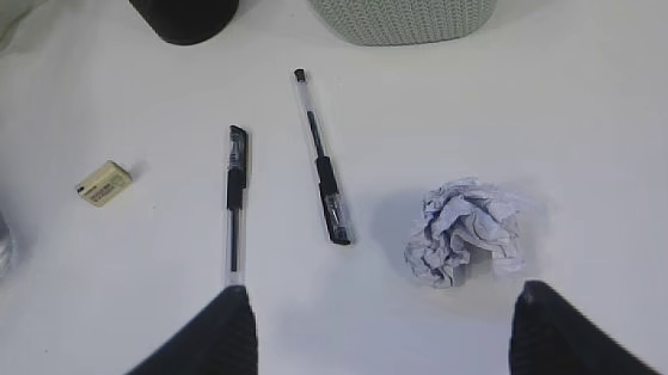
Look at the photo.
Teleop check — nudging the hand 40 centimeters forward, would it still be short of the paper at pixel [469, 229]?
nope
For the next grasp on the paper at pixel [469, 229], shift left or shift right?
right
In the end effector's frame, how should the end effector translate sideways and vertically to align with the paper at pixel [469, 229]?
right: 5.4 centimeters, then down: 9.1 centimeters
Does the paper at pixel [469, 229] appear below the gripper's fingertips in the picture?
nope
